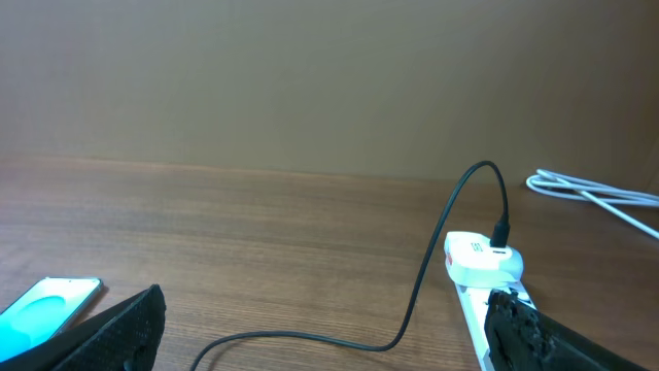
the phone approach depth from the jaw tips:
0.165 m.
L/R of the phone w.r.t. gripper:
Left.
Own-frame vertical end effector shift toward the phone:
Down.
